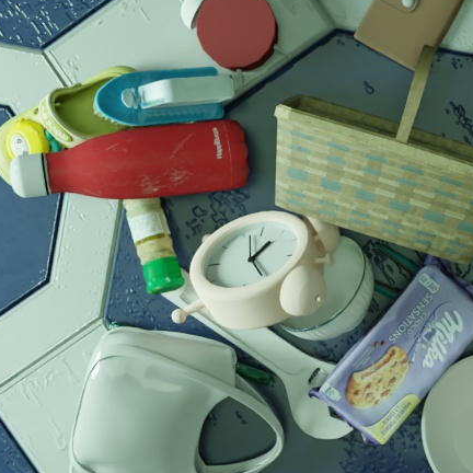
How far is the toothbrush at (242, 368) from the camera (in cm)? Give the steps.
Edges: (107, 318), (274, 381)
Real span parallel to the image plane ≈ 19.5 cm
Span in pixels = √((274 - 107)² + (381 - 318)²) = 178 px
Focal length ≈ 1000 px
Depth = focal length × real span / span in pixels = 1000 × 19.5 / 178 = 109.6 cm
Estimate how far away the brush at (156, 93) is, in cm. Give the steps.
Edges: (93, 102), (235, 93)
Real span parallel to the image plane ≈ 14.6 cm
Span in pixels = √((235 - 93)² + (102 - 93)²) = 142 px
Depth = focal length × real span / span in pixels = 1000 × 14.6 / 142 = 102.8 cm
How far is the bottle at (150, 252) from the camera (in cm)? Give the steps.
Edges: (139, 198), (167, 292)
Real span parallel to the image plane ≈ 10.5 cm
Span in pixels = √((167 - 139)² + (292 - 198)²) = 98 px
Depth = focal length × real span / span in pixels = 1000 × 10.5 / 98 = 107.1 cm
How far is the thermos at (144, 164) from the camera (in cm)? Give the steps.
Edges: (9, 176), (248, 154)
Real span parallel to the image plane ≈ 24.7 cm
Span in pixels = √((248 - 9)² + (176 - 154)²) = 240 px
Depth = focal length × real span / span in pixels = 1000 × 24.7 / 240 = 102.9 cm
